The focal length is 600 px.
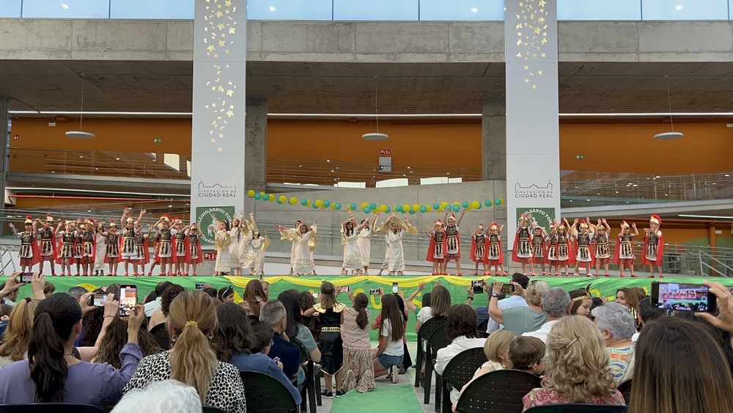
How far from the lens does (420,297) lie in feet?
35.2

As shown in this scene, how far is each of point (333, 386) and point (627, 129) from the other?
795 inches

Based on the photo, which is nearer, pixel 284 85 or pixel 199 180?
pixel 199 180

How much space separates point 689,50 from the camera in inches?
603

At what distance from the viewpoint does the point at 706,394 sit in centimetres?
130

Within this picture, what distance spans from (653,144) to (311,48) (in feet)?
47.6

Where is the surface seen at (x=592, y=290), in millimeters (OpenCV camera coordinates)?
(3790, 1413, 10133)

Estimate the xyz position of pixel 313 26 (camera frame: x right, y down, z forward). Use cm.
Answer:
(-137, -466, 1563)

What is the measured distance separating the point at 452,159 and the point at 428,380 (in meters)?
18.5

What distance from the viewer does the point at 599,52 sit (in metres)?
15.4

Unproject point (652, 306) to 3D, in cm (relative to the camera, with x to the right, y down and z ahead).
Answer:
(119, 41, 252)

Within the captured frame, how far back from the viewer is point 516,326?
4387 mm

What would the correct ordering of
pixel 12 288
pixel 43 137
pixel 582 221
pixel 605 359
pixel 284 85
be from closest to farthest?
pixel 605 359
pixel 12 288
pixel 582 221
pixel 284 85
pixel 43 137

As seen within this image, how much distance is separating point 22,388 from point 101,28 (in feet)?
49.8

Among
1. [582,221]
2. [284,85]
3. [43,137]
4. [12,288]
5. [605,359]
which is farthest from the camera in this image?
[43,137]

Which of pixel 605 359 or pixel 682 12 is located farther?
pixel 682 12

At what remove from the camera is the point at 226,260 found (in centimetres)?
1355

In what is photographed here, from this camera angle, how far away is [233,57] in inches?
567

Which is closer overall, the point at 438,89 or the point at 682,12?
the point at 682,12

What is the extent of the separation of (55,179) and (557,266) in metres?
16.5

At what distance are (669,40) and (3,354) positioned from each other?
54.1 ft

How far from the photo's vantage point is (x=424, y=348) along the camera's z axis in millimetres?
5961

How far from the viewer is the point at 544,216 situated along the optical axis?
1411 centimetres
